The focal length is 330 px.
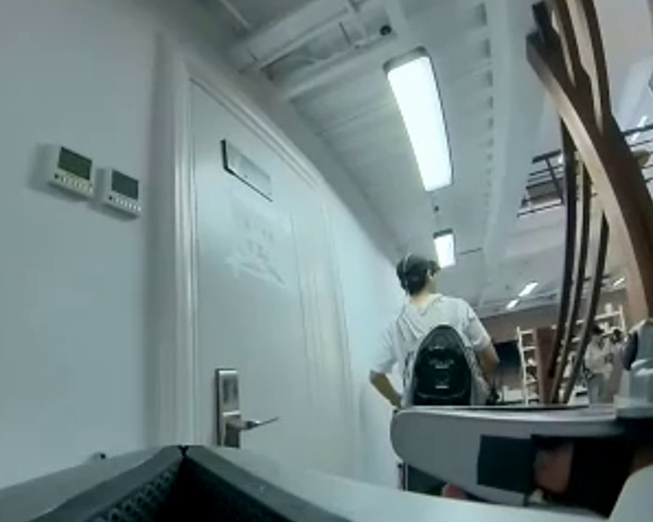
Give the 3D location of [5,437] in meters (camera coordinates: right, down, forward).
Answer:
(-0.397, 0.240, 0.256)

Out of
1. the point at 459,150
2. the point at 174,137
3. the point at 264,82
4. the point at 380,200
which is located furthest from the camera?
the point at 380,200

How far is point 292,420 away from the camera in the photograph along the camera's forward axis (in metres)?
1.04

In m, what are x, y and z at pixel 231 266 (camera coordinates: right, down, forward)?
(-0.256, 0.013, 0.892)

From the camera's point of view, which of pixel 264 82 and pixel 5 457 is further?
pixel 264 82

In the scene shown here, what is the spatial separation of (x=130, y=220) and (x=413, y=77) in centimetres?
148.5

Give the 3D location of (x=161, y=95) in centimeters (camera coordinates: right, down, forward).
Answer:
(-40.7, -46.5, 77.5)

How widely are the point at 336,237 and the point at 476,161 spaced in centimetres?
185.9

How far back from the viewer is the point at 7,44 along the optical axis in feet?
1.21

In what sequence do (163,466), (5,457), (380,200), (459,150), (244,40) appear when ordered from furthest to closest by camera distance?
(380,200) > (459,150) > (244,40) > (5,457) > (163,466)

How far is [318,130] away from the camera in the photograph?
2.38m

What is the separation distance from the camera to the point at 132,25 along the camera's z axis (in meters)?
0.74

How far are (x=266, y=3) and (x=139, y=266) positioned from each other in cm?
141.6

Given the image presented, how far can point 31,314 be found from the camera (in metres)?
0.34

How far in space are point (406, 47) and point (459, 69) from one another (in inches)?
33.45

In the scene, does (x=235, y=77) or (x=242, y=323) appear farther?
(x=235, y=77)

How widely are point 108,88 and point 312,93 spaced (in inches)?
64.87

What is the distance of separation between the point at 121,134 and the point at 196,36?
75.1cm

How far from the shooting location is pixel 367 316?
2272mm

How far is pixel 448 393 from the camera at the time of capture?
1527 mm

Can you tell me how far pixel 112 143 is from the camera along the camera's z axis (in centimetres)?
57.7

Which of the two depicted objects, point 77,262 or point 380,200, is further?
point 380,200

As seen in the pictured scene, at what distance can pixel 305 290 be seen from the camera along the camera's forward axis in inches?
53.60
